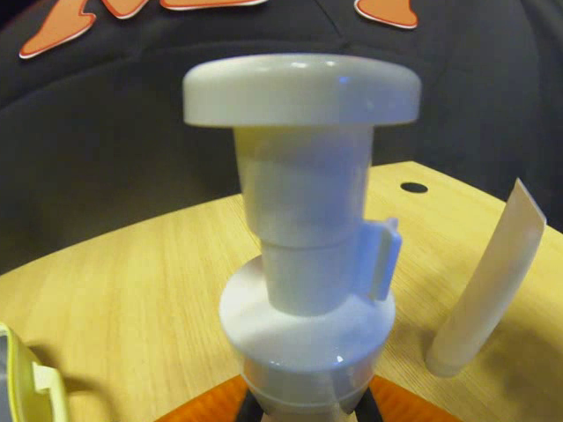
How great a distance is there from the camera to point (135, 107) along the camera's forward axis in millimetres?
321

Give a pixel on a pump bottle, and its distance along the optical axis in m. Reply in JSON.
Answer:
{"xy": [304, 243], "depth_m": 0.063}

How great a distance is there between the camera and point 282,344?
2.71 inches

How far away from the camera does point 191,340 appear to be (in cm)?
20.0

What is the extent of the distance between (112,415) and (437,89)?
0.72 metres

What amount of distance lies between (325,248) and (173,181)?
0.39 metres

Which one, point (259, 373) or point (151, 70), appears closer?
point (259, 373)

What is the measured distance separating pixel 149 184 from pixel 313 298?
39.4 centimetres

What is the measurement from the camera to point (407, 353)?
18.0 centimetres

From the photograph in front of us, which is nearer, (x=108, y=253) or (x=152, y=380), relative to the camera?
(x=152, y=380)

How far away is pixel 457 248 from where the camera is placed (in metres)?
0.29

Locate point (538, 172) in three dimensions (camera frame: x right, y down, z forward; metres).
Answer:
(0.599, -0.144, 0.451)

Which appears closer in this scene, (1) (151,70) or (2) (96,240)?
(1) (151,70)

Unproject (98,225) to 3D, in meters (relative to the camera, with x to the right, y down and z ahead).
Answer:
(-0.302, 0.012, 0.389)

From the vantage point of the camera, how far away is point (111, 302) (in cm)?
24.9

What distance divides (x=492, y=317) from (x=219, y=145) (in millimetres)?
400

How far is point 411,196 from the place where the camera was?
417 mm

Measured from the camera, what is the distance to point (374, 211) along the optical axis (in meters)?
0.39
